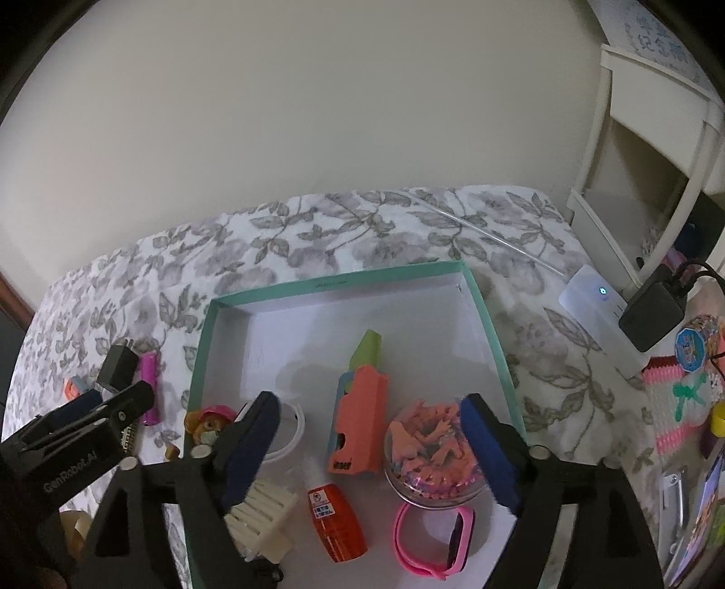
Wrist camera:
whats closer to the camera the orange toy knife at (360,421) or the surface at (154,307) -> orange toy knife at (360,421)
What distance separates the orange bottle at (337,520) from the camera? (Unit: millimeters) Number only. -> 131
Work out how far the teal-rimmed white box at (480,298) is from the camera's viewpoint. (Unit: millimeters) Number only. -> 200
